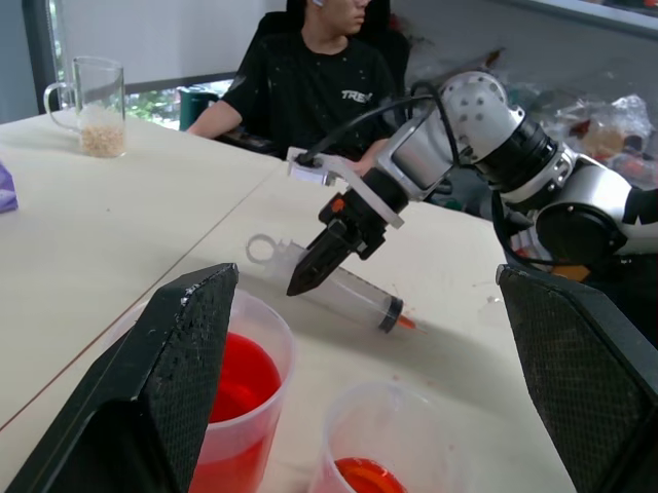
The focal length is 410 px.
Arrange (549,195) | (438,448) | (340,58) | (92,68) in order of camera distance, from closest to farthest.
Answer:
(438,448), (549,195), (92,68), (340,58)

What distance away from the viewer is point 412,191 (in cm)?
34.9

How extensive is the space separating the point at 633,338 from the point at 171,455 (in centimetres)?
7.5

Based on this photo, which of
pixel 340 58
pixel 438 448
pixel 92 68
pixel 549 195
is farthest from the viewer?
pixel 340 58

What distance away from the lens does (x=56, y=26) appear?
83.4cm

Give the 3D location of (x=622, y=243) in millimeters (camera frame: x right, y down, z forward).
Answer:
(226, -4, 308)

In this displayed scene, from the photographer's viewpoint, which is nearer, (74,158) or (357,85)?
(74,158)

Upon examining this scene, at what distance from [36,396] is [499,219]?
0.391 meters

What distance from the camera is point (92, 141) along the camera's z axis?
56.0cm

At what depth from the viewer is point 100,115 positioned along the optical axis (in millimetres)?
551

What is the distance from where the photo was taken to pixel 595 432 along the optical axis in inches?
2.59

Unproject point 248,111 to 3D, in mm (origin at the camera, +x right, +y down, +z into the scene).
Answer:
(-220, -376, 1098)

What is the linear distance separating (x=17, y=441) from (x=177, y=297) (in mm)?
251

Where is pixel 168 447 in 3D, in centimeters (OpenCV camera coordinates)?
(-2.5, 3.1, 6.3)

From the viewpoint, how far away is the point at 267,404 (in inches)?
7.03

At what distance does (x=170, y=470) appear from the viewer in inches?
2.48

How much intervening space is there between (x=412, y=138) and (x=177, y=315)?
0.998 ft

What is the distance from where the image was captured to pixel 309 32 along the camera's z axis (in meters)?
1.035

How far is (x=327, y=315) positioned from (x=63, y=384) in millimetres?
216

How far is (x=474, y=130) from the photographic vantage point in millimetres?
328

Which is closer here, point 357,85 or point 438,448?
point 438,448

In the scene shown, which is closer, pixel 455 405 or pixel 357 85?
pixel 455 405

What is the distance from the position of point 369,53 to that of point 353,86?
0.338ft
